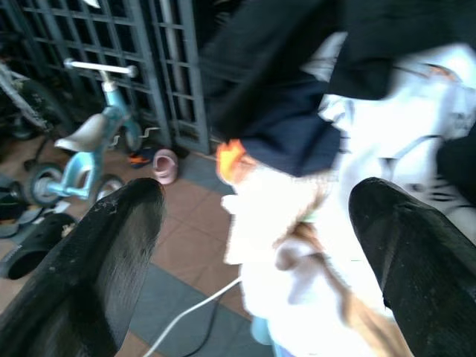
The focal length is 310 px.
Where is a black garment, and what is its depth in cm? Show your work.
Pixel: (296, 133)
Edge pixels: (278, 169), (318, 81)
Size in pixels = √((318 - 278)² + (169 - 81)²) = 97 px
Physical size ≈ 6.7 cm
Depth = focal length · physical size / size in pixels = 310 · 6.7 / 97 = 21.4 cm
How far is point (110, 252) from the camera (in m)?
0.064
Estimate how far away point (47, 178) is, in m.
1.115
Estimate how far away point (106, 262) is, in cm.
6.3
